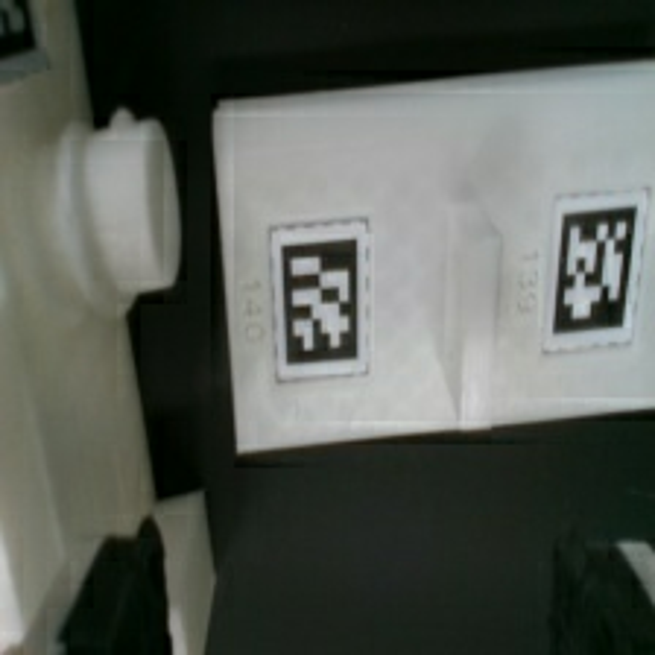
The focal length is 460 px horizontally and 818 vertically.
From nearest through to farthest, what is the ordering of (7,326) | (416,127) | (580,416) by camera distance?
(7,326) < (416,127) < (580,416)

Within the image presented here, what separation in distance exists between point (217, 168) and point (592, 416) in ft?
0.41

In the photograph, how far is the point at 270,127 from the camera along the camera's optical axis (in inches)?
4.49

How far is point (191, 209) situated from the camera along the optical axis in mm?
128

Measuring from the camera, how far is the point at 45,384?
0.303 ft

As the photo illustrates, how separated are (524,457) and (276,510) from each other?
0.270 feet

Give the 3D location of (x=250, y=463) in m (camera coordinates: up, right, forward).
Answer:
(-0.025, -0.026, 0.147)

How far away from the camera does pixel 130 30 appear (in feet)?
0.38

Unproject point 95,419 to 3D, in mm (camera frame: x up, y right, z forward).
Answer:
(-13, -57, 111)

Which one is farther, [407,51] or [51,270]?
[407,51]

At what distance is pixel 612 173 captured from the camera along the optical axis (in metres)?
0.12

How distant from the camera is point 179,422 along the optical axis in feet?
0.47

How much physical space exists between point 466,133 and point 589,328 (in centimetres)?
4.9

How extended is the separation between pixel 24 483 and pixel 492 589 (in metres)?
0.14

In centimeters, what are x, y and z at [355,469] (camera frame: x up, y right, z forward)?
(-2.7, 0.8, 15.0)

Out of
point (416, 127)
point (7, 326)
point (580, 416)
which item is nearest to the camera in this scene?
point (7, 326)

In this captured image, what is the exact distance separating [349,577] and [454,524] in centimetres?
3.7

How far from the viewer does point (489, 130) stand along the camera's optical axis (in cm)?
11.7

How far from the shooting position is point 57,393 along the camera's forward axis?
96mm

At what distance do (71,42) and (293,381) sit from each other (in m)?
0.07

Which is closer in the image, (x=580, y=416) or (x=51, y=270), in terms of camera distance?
(x=51, y=270)

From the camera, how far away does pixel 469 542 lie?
0.521 feet
